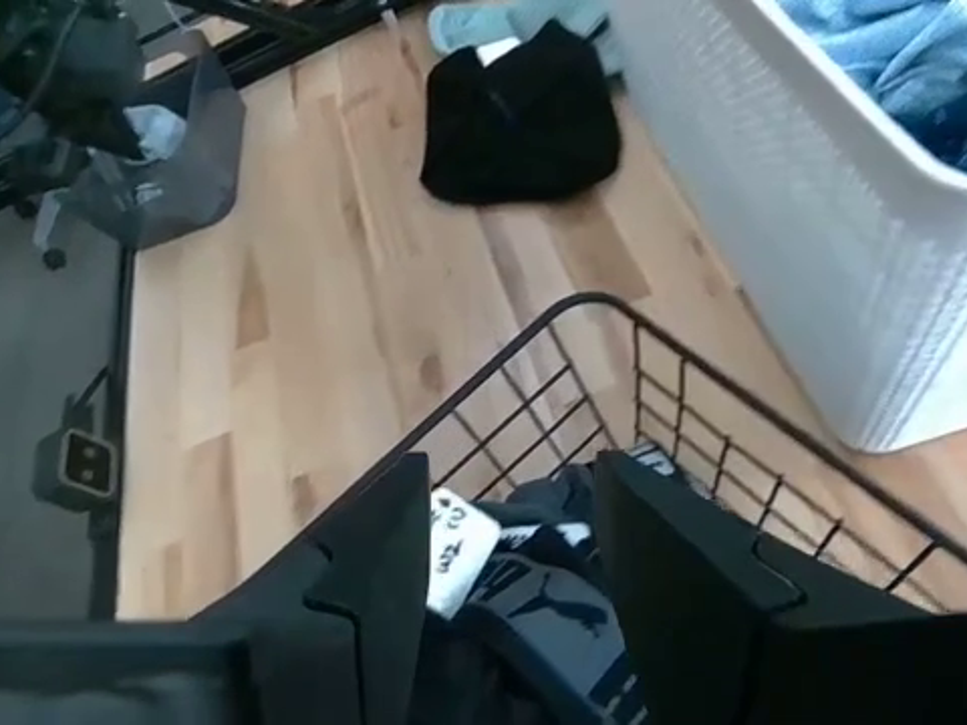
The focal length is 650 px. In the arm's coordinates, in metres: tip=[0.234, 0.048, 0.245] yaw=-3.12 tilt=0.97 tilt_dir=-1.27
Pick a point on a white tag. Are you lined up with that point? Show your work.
White tag: at (462, 526)
Going straight down, the gripper lands at: (677, 668)
Error right in the picture ≈ -0.070 m
Error up in the picture ≈ 0.046 m
Picture right, in the arm's axes = (cos(yaw), sin(yaw)) = (cos(-3.12), sin(-3.12)) = (-1.000, -0.022)
Picture up, in the arm's axes = (-sin(yaw), cos(yaw)) = (0.022, -1.000)
Move = error right × picture right + error up × picture up = -0.070 × (-1.000, -0.022) + 0.046 × (0.022, -1.000) = (0.071, -0.044) m
Target = tip + move = (0.234, 0.048) + (0.071, -0.044) = (0.305, 0.004) m
Length of the move = √(0.071² + (-0.044)²) = 0.084 m
Lined up (within 0.02 m)? 0.084 ≥ 0.02, so no
